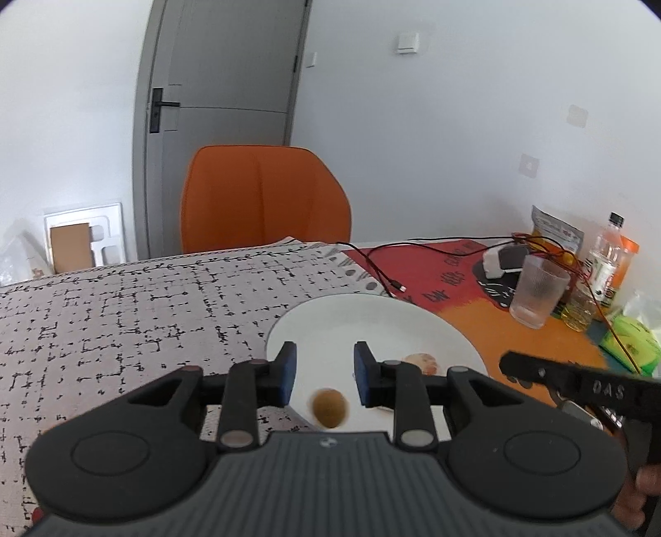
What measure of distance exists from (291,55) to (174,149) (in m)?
0.835

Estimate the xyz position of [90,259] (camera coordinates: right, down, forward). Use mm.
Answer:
(-1217, -85, 1232)

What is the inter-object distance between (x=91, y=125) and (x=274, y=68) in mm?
1014

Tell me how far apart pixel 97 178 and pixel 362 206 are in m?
1.309

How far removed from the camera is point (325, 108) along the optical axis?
4.383 feet

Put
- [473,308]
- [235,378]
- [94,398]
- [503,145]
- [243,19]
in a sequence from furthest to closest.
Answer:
[243,19] > [503,145] > [473,308] > [94,398] > [235,378]

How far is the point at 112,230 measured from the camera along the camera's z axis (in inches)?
50.93

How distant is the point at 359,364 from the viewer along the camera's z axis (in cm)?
11.8

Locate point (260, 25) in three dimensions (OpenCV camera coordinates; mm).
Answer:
(-363, -1345, 1215)

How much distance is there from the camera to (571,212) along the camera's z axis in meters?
0.564

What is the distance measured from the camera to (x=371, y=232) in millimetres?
1219

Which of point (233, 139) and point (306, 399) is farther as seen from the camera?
point (233, 139)

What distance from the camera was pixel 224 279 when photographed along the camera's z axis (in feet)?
1.303

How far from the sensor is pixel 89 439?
4.6cm

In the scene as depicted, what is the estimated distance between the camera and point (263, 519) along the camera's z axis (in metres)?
0.037

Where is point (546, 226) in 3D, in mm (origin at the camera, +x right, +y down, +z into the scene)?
(488, -110, 554)

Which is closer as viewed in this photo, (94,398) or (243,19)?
(94,398)

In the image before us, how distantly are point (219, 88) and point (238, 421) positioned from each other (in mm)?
1674

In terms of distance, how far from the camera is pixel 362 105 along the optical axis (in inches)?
44.22

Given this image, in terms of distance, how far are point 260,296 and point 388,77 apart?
102.5 centimetres

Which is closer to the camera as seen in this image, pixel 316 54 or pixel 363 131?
pixel 363 131

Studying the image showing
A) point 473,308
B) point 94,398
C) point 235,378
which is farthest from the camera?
point 473,308

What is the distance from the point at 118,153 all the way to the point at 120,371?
1.442m
